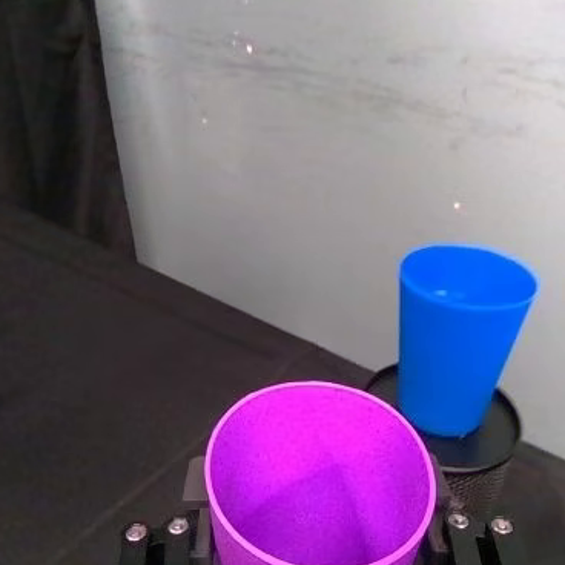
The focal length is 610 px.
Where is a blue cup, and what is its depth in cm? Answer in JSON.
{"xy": [476, 315], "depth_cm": 25.8}
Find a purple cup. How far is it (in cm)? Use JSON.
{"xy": [320, 476], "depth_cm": 16.9}
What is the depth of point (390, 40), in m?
0.691
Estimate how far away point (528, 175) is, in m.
0.654
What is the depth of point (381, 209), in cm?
78.6
